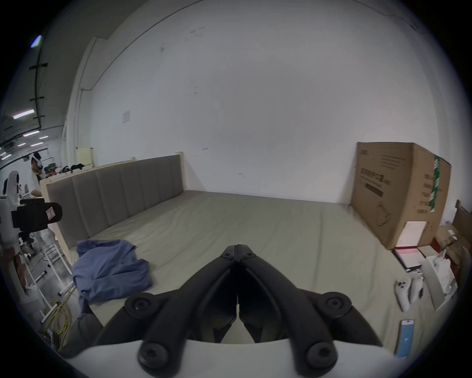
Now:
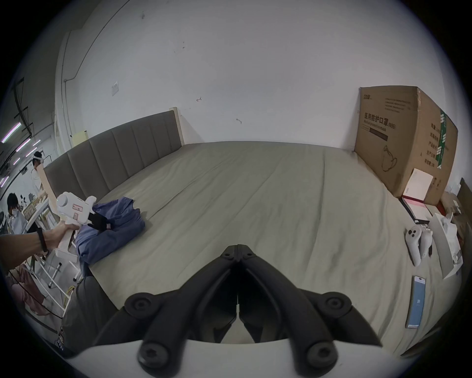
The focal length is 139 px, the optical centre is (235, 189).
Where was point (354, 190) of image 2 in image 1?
[348, 250]
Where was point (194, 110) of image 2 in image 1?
[199, 158]
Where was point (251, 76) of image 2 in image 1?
[257, 132]
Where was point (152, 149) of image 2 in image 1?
[155, 192]
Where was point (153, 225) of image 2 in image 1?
[158, 281]
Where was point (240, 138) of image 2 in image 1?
[241, 191]
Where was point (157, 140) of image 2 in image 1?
[161, 183]
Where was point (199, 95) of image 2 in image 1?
[206, 144]
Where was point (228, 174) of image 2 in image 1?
[230, 234]
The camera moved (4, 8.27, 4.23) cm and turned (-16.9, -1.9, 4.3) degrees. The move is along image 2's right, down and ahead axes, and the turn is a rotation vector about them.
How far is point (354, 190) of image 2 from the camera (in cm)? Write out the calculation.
Match in image 1: (348, 250)
Lens distortion: too large to triangulate
Depth ≈ 41.3 cm
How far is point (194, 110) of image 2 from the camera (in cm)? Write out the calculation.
Match in image 1: (199, 158)
Lens distortion: too large to triangulate
Depth ≈ 106.3 cm
